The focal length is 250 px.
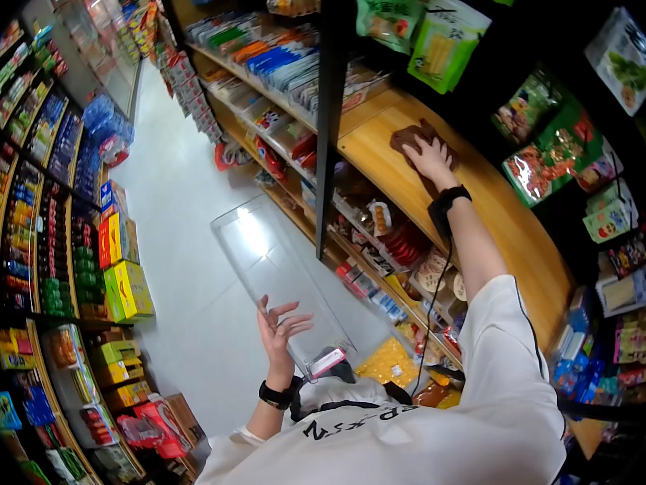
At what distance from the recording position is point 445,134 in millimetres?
511

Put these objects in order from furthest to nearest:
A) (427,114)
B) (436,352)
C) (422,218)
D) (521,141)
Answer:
(436,352) > (427,114) > (422,218) > (521,141)

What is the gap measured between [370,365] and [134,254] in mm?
1544

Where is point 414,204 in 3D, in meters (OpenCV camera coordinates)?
(0.174, -0.072, 0.448)

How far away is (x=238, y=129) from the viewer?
993mm

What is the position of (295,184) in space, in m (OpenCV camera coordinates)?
(-0.110, -0.233, 0.980)

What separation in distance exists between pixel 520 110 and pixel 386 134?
0.296 m

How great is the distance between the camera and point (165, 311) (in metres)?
1.134

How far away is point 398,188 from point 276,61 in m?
0.428

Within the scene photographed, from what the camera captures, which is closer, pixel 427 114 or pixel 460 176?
pixel 460 176

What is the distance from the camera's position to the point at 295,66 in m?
0.476

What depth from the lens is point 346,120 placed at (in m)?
0.510

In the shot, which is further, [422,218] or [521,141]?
[422,218]

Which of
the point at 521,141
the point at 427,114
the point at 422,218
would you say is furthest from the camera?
the point at 427,114

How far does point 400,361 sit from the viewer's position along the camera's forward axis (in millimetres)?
1176

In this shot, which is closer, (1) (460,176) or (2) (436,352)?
(1) (460,176)

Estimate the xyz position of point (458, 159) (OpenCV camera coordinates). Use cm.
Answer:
(31.3, -18.9, 48.8)

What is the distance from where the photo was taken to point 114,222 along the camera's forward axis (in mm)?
1137

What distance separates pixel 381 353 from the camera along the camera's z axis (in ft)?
3.867

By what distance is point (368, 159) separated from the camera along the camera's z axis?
0.471 m

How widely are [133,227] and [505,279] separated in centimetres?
186.0

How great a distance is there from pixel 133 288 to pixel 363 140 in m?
1.373

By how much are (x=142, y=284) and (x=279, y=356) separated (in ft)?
4.266
